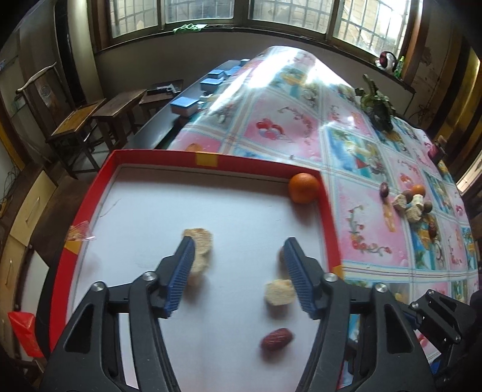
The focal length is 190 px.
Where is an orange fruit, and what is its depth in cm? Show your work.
Pixel: (303, 185)
Endpoints: (304, 172), (304, 203)
Size in the image = 203 - 172 = 31 px
Real size: about 3.3 cm
Depth = focal length * real size / size in the image = 190 * 3.3 / 31 = 20.2 cm
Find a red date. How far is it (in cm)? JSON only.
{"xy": [273, 342], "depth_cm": 10.9}
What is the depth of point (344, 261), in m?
0.173
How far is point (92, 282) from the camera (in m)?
0.127
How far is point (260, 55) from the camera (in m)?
0.386
